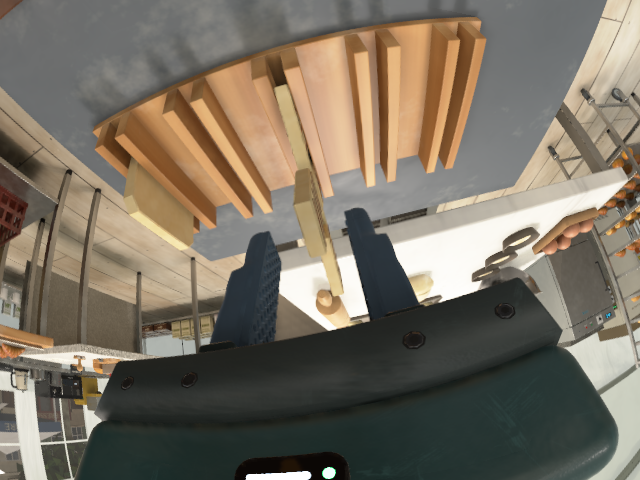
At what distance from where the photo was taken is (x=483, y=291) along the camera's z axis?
0.06m

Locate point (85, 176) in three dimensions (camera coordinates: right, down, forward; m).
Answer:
(-1.256, -0.340, 1.293)

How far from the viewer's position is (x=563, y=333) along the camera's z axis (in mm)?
2569

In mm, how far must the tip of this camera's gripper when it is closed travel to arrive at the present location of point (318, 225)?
10

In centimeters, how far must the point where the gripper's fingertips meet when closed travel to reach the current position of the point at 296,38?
15.2

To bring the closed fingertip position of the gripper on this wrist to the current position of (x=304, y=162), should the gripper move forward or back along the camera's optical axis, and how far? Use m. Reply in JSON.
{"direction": "forward", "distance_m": 0.070}

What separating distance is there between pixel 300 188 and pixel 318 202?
0.04 m

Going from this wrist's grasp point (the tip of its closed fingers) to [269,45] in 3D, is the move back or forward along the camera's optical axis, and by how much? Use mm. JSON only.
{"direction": "forward", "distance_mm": 41}

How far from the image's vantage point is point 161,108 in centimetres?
21.1

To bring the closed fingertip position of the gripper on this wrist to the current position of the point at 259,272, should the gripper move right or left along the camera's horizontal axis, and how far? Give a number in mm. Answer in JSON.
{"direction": "left", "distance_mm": 19}

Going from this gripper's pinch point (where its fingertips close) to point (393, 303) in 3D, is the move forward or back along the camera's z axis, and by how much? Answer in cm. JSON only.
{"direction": "back", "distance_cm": 6.8}

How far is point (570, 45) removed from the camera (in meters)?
0.20

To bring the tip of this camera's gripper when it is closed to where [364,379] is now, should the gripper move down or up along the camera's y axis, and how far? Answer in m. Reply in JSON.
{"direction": "down", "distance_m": 0.027}

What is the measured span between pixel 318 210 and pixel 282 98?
0.287ft

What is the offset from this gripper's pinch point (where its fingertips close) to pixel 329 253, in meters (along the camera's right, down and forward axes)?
(0.012, 0.012, 0.083)

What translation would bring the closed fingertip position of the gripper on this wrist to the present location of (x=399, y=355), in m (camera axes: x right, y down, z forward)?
(0.020, 0.023, -0.098)

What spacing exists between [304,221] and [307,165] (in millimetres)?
80

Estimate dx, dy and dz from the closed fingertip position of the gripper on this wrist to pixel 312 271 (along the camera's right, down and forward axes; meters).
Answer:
(-0.009, 0.056, 0.380)

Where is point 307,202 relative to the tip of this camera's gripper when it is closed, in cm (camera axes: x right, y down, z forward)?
(-0.2, -1.7, 0.0)

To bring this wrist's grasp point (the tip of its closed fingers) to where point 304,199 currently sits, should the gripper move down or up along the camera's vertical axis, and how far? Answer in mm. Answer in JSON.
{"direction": "up", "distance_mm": 19}
